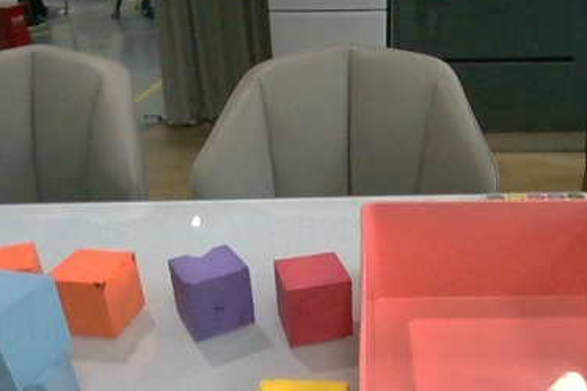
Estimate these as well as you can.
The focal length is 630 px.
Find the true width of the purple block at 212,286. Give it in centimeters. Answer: Around 7.0 cm, I'd say.
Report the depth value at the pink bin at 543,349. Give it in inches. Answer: Depth: 21.8 in.
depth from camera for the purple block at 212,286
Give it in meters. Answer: It's roughly 0.561 m from the lens.
